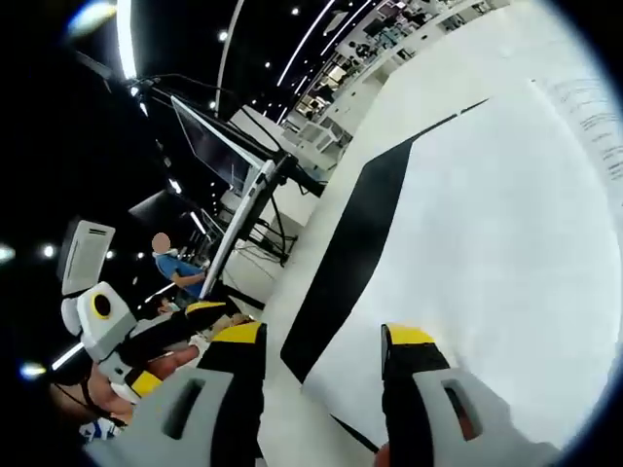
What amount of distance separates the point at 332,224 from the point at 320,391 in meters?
0.232

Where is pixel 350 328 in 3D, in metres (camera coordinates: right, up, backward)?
(0.026, -0.073, -0.155)

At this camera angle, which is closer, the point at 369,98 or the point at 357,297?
the point at 357,297

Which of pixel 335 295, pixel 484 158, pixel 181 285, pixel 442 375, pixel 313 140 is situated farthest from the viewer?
pixel 313 140

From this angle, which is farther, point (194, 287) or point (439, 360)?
point (194, 287)

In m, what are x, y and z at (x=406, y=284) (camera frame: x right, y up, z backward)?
(0.061, -0.032, -0.133)

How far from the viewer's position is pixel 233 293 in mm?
1620

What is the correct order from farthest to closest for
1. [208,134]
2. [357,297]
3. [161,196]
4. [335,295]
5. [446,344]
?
[161,196]
[208,134]
[335,295]
[357,297]
[446,344]

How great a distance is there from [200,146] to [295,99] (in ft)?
17.294

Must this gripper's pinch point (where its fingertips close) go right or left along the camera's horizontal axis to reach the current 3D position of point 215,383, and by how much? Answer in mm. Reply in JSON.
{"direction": "left", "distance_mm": 35}

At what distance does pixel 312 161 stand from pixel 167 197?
2.580m

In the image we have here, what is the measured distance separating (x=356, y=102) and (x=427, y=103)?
2.264 m

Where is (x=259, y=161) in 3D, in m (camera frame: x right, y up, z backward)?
(-0.102, 0.130, -0.323)

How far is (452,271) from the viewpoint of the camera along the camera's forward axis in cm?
10.5

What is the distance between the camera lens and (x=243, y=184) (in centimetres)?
47.5

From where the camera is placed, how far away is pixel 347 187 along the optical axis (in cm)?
34.4

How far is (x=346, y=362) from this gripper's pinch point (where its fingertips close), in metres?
0.038

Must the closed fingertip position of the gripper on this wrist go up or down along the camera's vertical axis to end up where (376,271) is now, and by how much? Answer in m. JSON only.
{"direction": "up", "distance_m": 0.033}

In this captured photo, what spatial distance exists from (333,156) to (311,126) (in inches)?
23.32

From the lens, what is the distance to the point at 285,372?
0.641 feet

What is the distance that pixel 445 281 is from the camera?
0.106m

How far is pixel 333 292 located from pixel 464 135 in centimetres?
20.9

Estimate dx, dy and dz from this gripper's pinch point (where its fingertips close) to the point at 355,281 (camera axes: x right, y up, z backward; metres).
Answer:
(0.030, 0.021, -0.063)

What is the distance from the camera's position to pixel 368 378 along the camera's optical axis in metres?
0.110

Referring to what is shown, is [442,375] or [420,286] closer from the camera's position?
[442,375]

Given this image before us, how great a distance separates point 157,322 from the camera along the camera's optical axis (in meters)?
0.157

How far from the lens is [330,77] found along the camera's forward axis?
3962mm
